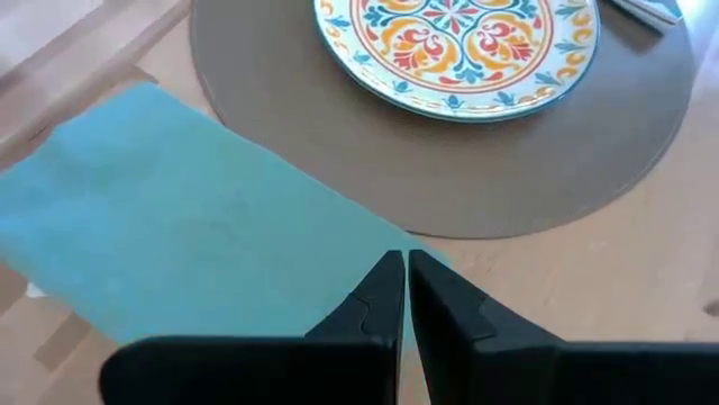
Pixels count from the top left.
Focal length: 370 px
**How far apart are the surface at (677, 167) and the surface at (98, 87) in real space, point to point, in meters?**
0.396 m

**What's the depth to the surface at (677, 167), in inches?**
9.7 in

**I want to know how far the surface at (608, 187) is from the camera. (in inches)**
9.2 in

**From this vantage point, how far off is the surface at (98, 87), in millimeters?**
241 mm

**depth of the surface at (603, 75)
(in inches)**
10.6 in

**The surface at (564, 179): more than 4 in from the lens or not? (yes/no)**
Yes

